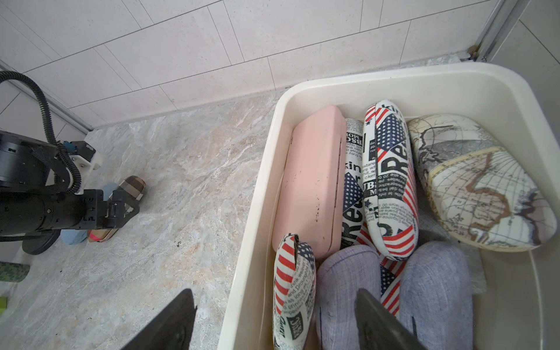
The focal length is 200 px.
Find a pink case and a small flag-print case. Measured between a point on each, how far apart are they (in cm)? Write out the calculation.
Pink case: at (309, 181), depth ≈ 20.1 cm
Small flag-print case: at (294, 288), depth ≈ 11.9 cm
Difference in the image plane ≈ 6.6 cm
Depth difference = 20.1 − 11.9 = 8.2 cm
Total distance = √(difference in the image plane² + depth difference²) = √(6.6² + 8.2²) = 10.5 cm
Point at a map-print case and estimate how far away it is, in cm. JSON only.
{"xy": [478, 181], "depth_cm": 15.0}
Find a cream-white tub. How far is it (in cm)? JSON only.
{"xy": [263, 181], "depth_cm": 20.5}
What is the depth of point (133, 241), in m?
0.445
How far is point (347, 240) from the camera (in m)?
0.188
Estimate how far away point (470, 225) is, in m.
0.137
